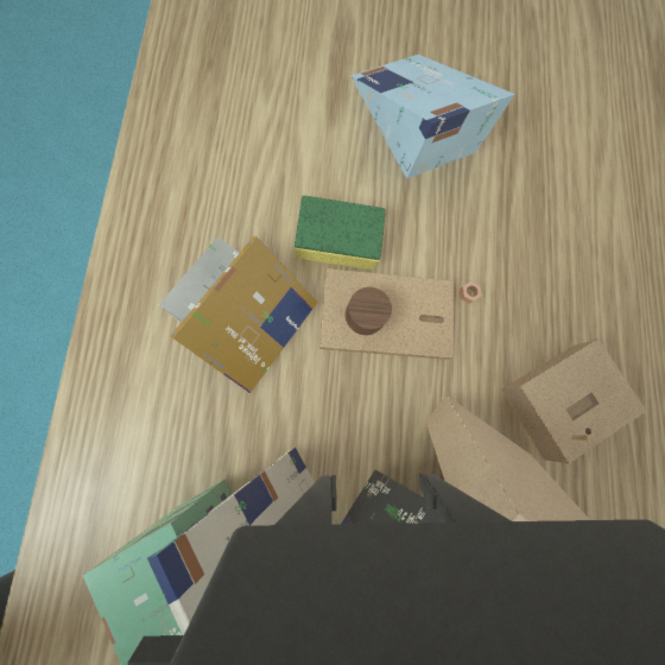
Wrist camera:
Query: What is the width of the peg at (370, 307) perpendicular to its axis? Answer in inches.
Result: 1.6 inches
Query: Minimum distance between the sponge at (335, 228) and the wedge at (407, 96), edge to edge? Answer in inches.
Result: 2.6 inches
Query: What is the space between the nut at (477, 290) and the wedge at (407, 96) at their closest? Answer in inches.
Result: 5.5 inches
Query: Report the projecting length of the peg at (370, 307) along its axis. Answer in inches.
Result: 1.1 inches
